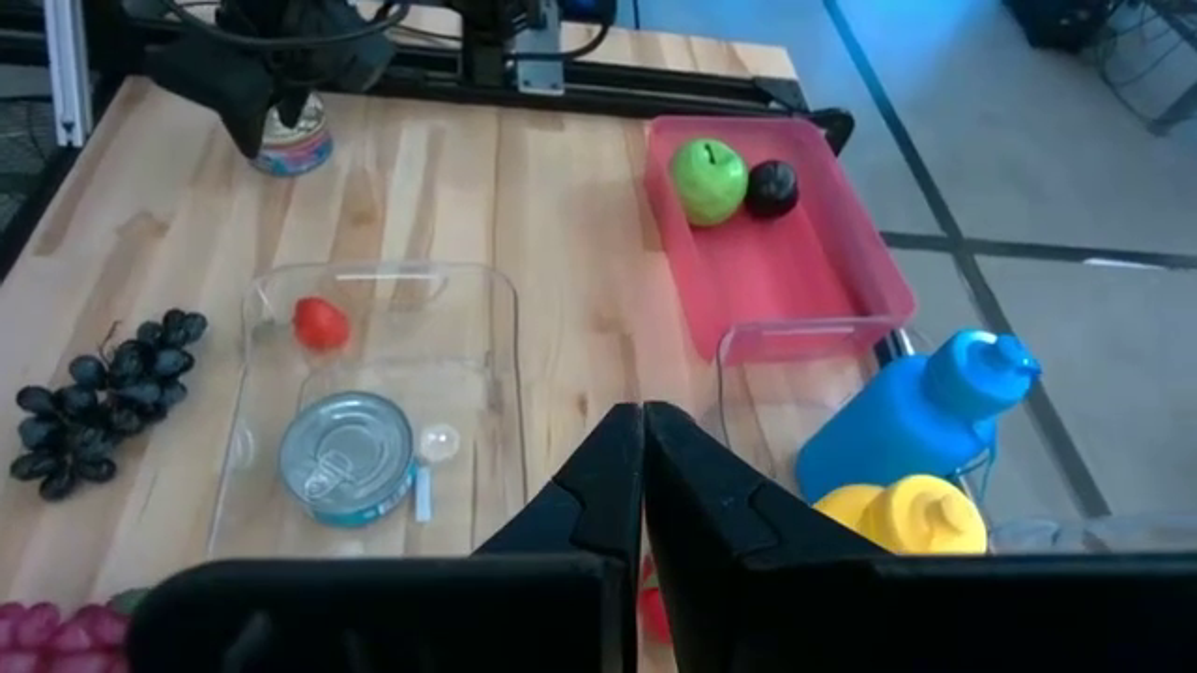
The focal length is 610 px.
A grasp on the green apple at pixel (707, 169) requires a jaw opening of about 7.3 centimeters.
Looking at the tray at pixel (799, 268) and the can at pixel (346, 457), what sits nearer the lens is the can.
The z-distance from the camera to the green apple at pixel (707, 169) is 56.4 centimeters.
